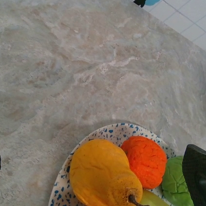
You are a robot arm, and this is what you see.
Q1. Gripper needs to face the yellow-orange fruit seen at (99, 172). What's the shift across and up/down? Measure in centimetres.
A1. 0.8 to the right, 7.8 down

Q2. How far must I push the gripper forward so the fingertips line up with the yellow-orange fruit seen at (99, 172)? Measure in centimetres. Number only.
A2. 5.4

